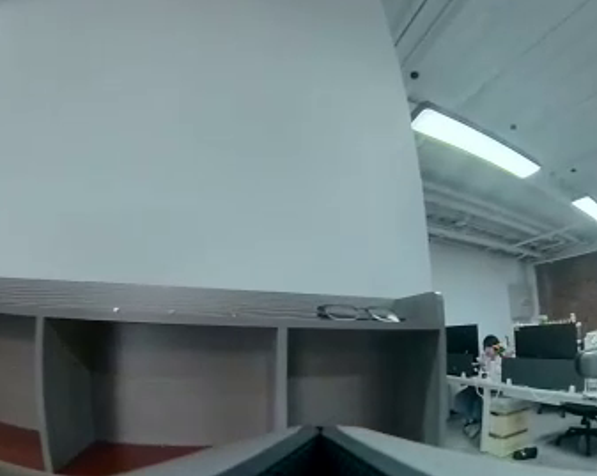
> Depth-wise, how much farther is pixel 436,172 than pixel 420,57? Answer in a sentence.
The extra depth of pixel 436,172 over pixel 420,57 is 1.03 m.
> Depth-wise, how much farther is pixel 525,170 than pixel 209,361? Answer in a sentence.
The extra depth of pixel 525,170 over pixel 209,361 is 1.27 m.
> Depth-wise, how much farther is pixel 507,177 than pixel 542,135? Answer in a sentence.
The extra depth of pixel 507,177 over pixel 542,135 is 0.60 m.
> Depth estimate for pixel 422,147, please. Answer in a sentence.
Along the camera's viewing axis, pixel 422,147 is 2.23 m out.
> Compute the norm of the vector from pixel 420,57 to pixel 542,135. Answer in a sentence.
The actual distance between pixel 420,57 and pixel 542,135 is close to 1.39 m.
